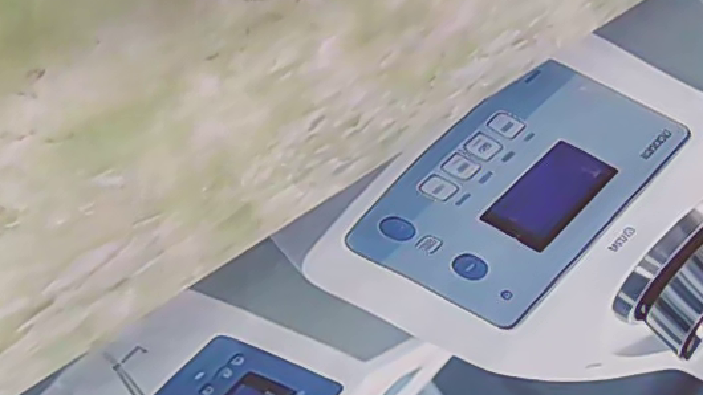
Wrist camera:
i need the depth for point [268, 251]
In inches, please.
24 in

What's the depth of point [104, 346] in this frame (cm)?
55 cm

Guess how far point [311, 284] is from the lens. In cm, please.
59 cm

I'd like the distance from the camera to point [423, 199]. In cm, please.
65 cm

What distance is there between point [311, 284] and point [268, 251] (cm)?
4 cm

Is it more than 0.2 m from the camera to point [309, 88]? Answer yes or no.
yes

